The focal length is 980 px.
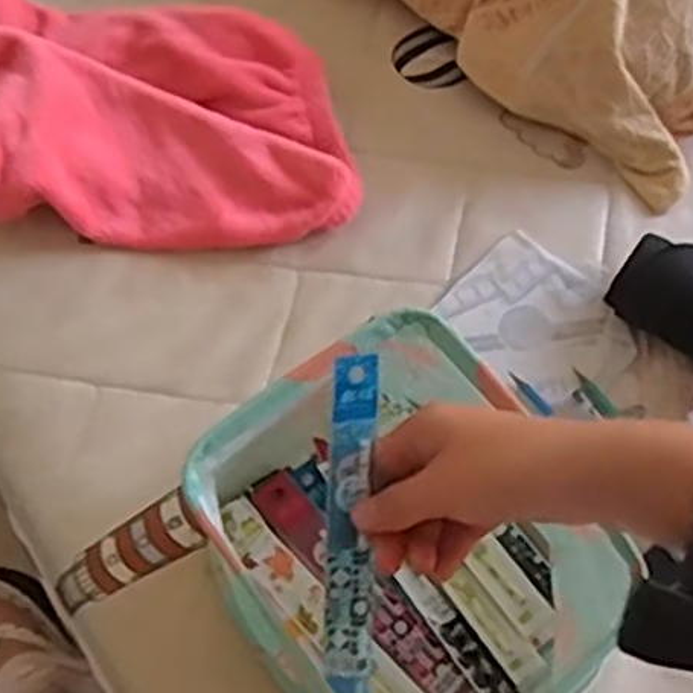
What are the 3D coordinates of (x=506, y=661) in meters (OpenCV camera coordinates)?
(0.086, 0.169, 0.528)

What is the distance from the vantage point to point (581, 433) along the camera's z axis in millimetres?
385

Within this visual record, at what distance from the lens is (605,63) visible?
2.152ft

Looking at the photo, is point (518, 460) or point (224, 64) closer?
point (518, 460)

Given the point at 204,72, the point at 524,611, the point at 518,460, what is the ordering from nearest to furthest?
the point at 518,460, the point at 524,611, the point at 204,72

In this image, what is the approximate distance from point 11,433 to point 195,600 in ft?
0.543

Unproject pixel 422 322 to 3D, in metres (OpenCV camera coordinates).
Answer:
(0.041, -0.013, 0.517)

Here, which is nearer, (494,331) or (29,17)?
(494,331)

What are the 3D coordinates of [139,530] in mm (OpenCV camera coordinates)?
(-123, 109, 603)

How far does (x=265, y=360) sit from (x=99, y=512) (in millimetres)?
140

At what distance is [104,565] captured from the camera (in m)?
0.593

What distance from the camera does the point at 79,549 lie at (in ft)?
1.976

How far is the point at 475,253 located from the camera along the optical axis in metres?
0.682

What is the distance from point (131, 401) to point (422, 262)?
0.711ft

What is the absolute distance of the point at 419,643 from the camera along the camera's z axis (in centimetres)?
53.7

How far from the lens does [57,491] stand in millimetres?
622

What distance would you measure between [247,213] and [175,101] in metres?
0.103

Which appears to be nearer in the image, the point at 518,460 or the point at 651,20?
the point at 518,460

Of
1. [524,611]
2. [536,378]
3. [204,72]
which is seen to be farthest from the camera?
[204,72]

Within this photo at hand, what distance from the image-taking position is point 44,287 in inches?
27.09

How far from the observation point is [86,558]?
23.51 inches

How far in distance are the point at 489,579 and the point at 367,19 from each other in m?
0.472

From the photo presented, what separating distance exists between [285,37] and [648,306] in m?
0.335
